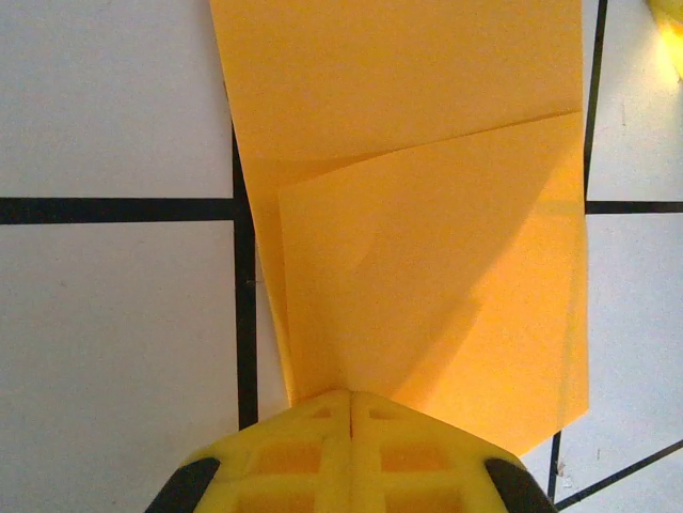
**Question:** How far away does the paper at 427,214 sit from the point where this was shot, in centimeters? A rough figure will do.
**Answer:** The paper at 427,214 appears at a camera distance of 10 cm.

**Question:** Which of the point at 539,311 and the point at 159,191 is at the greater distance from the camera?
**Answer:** Of the point at 539,311 and the point at 159,191, the more remote from the camera is the point at 539,311.

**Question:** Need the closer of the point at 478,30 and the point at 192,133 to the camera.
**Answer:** Depth-wise, of the point at 478,30 and the point at 192,133, the nearer is the point at 192,133.

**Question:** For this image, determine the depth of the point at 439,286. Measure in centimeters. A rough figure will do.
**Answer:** The camera sees the point at 439,286 at a depth of 10 cm.

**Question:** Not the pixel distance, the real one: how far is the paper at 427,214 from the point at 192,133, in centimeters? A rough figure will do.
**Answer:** The distance from the paper at 427,214 to the point at 192,133 is 5 cm.

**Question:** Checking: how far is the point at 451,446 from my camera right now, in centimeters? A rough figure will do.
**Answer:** The picture puts the point at 451,446 at a depth of 7 cm.

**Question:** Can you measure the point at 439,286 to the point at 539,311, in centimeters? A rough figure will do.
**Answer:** distance from the point at 439,286 to the point at 539,311 is roughly 4 cm

